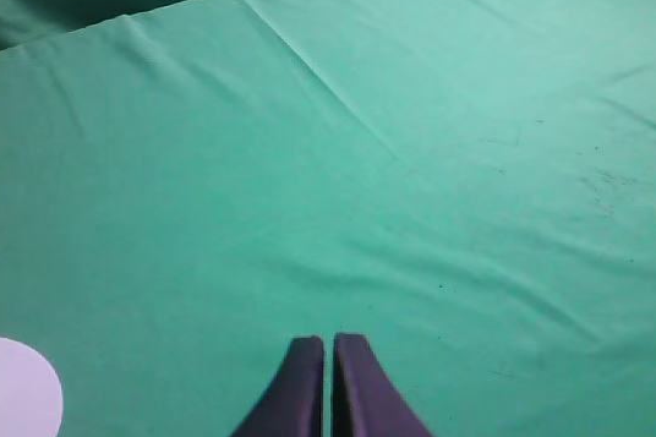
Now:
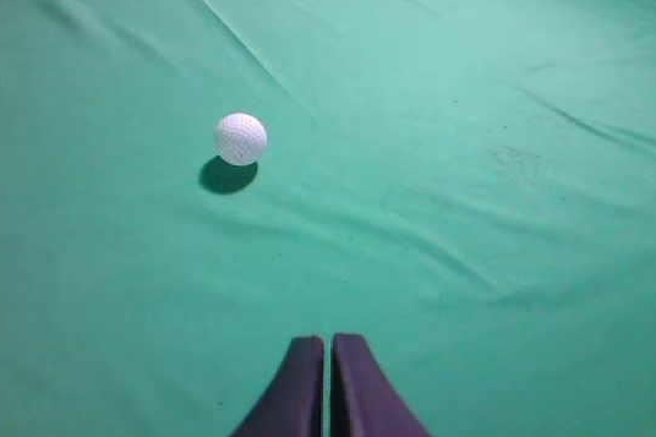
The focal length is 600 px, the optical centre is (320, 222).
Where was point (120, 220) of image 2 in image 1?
[211, 278]
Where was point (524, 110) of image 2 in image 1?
[616, 127]
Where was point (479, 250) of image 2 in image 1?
[577, 294]
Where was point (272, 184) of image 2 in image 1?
[355, 229]
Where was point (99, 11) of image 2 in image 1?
[172, 48]
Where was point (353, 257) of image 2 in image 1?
[444, 308]
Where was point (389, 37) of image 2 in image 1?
[464, 51]
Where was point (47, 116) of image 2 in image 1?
[133, 168]
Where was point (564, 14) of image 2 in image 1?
[652, 7]
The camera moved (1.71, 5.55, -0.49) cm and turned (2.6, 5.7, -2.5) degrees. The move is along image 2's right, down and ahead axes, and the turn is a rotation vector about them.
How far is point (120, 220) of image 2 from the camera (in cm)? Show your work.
Same point in image 1: (211, 278)
Lens distortion: small
With the camera's turn undone = (211, 278) rotated by (-2.6, -5.7, 2.5) degrees = (144, 301)
Disparity in y = 301 - 220 = 81 px
Pixels from centre = 301 - 222 = 79 px
Depth = (focal length * move down - pixels from centre * move ahead) / disparity = (600 * 5.55 - 79 * (-0.49)) / 81 = (3330 - (-38.71)) / 81 = 3368.71 / 81 = 41.6 cm
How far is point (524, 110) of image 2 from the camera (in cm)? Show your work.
Same point in image 1: (616, 127)
Lens distortion: small
With the camera's turn undone = (616, 127) rotated by (-2.6, -5.7, 2.5) degrees = (547, 169)
Disparity in y = 169 - 110 = 59 px
Pixels from centre = 169 - 222 = -53 px
Depth = (focal length * move down - pixels from centre * move ahead) / disparity = (600 * 5.55 - (-53) * (-0.49)) / 59 = (3330 - 25.97) / 59 = 3304.03 / 59 = 56.0 cm
